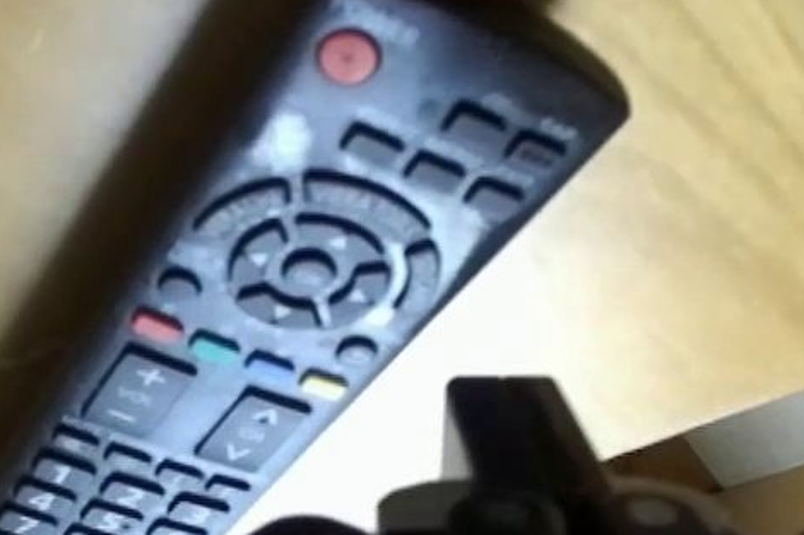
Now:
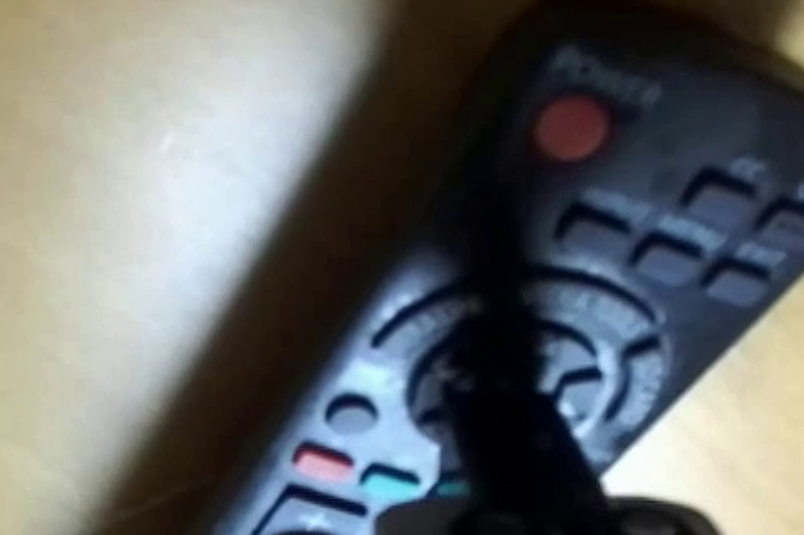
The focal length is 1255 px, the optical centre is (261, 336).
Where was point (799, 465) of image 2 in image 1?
[584, 368]
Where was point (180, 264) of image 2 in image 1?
[50, 147]
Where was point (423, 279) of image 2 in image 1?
[234, 174]
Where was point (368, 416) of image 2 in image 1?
[192, 287]
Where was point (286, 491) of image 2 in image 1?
[126, 348]
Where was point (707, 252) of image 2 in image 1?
[467, 170]
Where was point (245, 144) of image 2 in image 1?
[104, 48]
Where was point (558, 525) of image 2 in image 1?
on the gripper
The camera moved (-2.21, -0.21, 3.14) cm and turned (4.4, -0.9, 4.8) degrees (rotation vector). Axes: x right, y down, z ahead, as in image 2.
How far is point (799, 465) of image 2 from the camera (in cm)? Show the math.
Same point in image 1: (584, 368)
Lens distortion: small
Without the rotation = (584, 368) rotated by (-4.4, 0.9, -4.8) degrees = (612, 437)
Disparity in x = 612 - 799 = -187 px
Pixels from centre = 612 - 261 = 351 px
Depth = (focal length * move right - pixels from centre * move ahead) / disparity = (1255 * (-2.21) - 351 * 3.14) / (-187) = (-2773.55 - 1102.14) / (-187) = -3875.69 / (-187) = 20.7 cm
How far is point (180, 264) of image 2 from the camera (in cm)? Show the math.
Same point in image 1: (50, 147)
Lens distortion: small
Without the rotation = (50, 147) rotated by (-4.4, 0.9, -4.8) degrees = (61, 262)
Disparity in x = 61 - 180 = -119 px
Pixels from centre = 61 - 261 = -200 px
Depth = (focal length * move right - pixels from centre * move ahead) / disparity = (1255 * (-2.21) - (-200) * 3.14) / (-119) = (-2773.55 - (-628)) / (-119) = -2145.55 / (-119) = 18.0 cm
